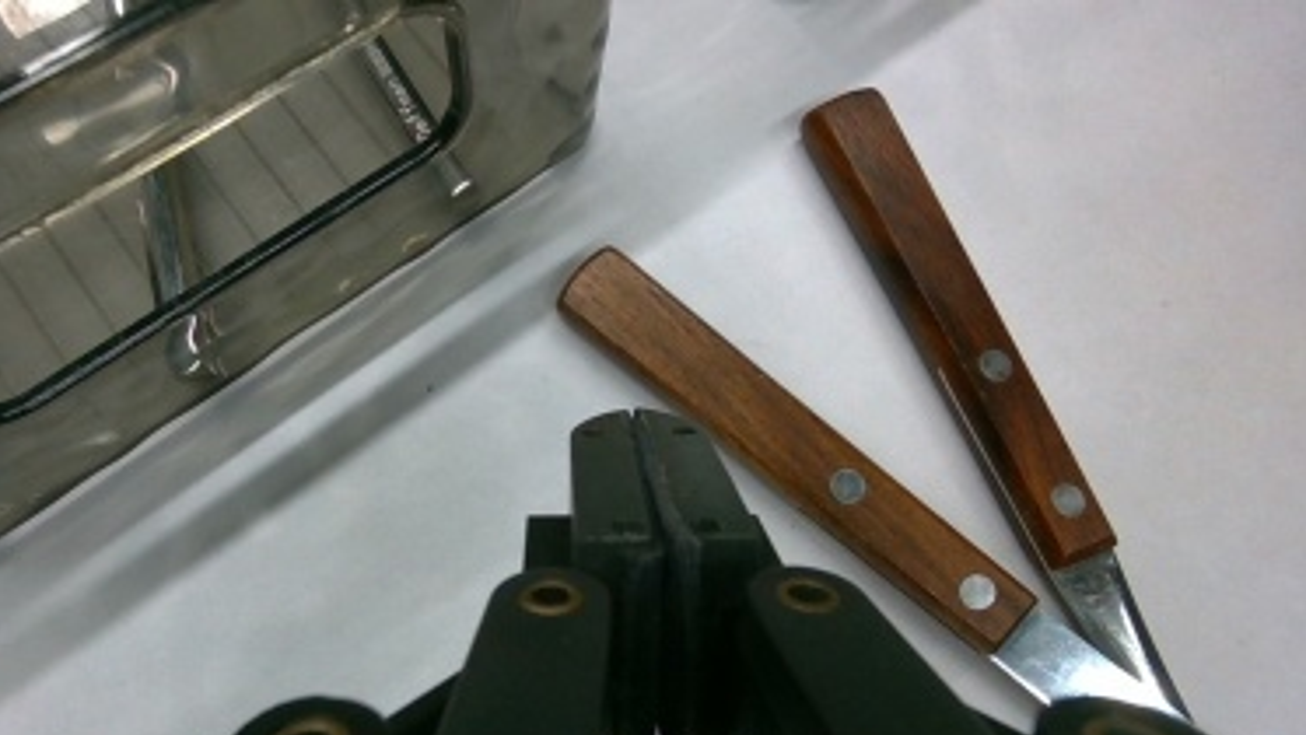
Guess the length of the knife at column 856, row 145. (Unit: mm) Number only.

120

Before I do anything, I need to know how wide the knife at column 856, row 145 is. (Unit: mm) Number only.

14

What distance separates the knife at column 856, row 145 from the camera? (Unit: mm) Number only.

147

